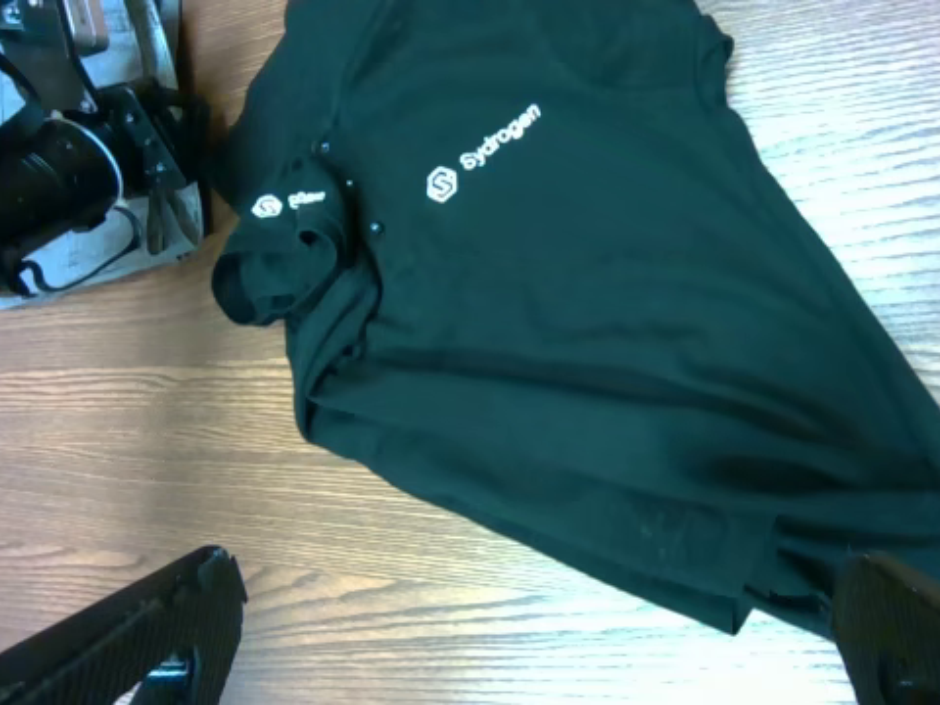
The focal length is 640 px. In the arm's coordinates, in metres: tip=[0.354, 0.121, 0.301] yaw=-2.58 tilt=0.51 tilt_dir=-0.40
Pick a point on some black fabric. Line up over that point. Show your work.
Black fabric: at (596, 355)
Going straight down, the gripper lands at: (692, 399)
Offset right in the picture ≈ -0.060 m
Offset up in the picture ≈ 0.026 m
Picture right, in the arm's axes = (cos(yaw), sin(yaw)) = (cos(-2.58), sin(-2.58)) = (-0.846, -0.533)
Picture up, in the arm's axes = (-sin(yaw), cos(yaw)) = (0.533, -0.846)
Move = offset right × picture right + offset up × picture up = -0.060 × (-0.846, -0.533) + 0.026 × (0.533, -0.846) = (0.065, 0.010) m
Goal = tip + move = (0.354, 0.121) + (0.065, 0.010) = (0.419, 0.131) m
Distance to move = √(0.065² + 0.010²) = 0.066 m
Lined up before moving (within 0.02 m)? 0.066 ≥ 0.02, so no
